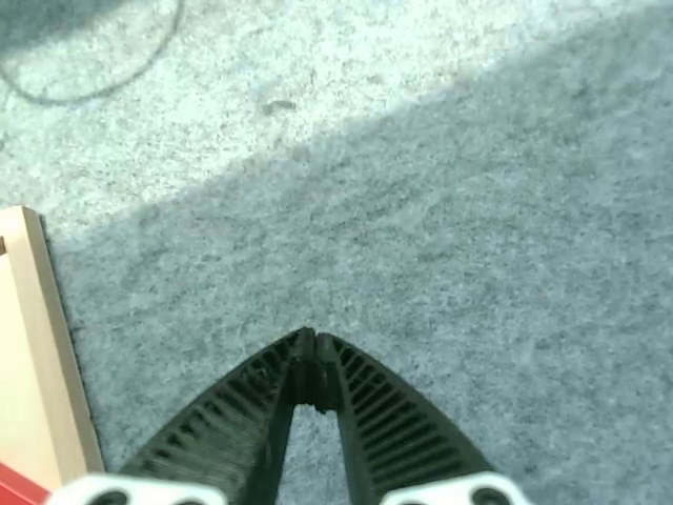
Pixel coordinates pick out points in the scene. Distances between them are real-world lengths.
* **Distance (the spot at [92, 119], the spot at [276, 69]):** 3.1 in.
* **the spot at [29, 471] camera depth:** 6.5 in.
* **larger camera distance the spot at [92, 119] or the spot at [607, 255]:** The spot at [92, 119].
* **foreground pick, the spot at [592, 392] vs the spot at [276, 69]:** The spot at [592, 392].
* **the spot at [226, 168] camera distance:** 7.0 in.
